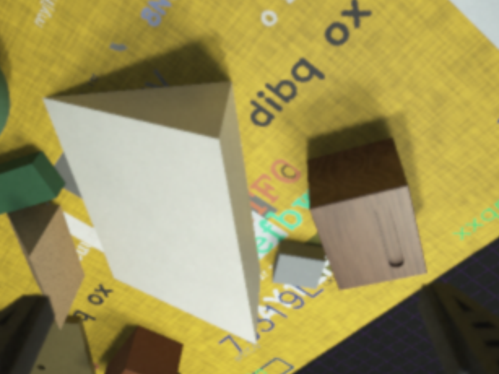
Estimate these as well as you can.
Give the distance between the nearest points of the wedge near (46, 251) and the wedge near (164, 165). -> about 1.7 centimeters
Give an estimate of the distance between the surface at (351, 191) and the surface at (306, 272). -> about 9.4 centimeters
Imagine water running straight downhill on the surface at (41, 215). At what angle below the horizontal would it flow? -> about 90°
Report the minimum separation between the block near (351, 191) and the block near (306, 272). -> about 1.0 centimeters
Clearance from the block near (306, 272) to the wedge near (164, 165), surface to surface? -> about 0.9 centimeters
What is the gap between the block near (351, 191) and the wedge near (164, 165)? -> about 3.8 centimeters
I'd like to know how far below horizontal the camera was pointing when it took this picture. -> about 54°
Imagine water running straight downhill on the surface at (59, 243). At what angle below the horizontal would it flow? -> about 90°
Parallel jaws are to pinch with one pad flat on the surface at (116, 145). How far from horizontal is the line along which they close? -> about 60°
